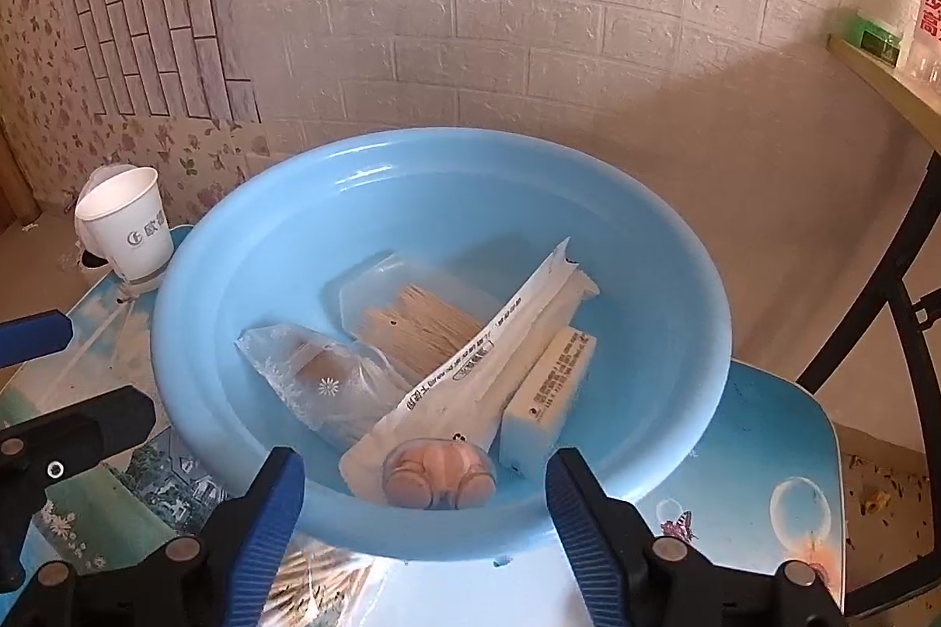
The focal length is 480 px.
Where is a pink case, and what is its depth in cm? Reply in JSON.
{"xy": [440, 475], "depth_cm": 15.7}
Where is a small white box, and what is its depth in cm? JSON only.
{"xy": [552, 391], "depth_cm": 20.4}
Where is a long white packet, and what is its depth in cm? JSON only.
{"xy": [502, 340], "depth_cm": 23.1}
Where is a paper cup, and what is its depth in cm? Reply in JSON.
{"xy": [129, 231], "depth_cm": 29.5}
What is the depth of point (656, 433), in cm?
14.1
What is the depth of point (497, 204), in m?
0.29
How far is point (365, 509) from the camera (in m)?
0.12
